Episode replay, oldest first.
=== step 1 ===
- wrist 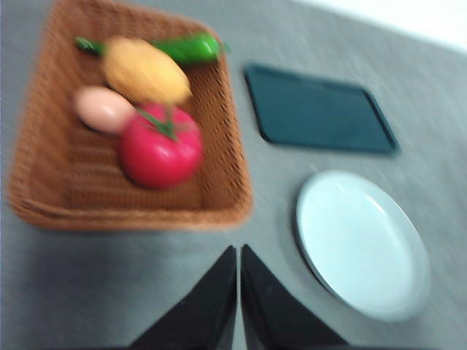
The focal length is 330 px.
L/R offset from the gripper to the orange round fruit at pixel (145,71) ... left 3.9 in
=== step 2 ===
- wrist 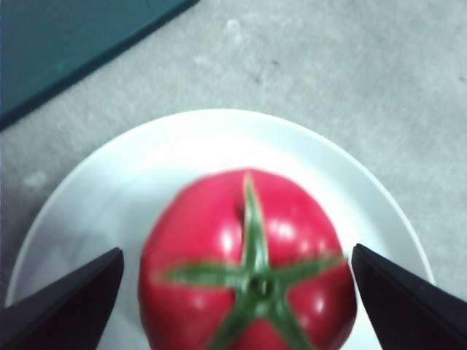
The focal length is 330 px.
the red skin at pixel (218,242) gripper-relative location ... left 0.3 in, up 0.7 in, back 0.8 in
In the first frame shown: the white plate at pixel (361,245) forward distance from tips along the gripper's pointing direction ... 10.2 in
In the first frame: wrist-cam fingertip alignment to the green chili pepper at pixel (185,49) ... left 2.6 in, up 2.9 in
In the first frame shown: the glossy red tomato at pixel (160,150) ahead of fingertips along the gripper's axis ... 6.7 in
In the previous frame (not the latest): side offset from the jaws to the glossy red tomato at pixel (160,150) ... left 2.7 in
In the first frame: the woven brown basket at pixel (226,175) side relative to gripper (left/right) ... left
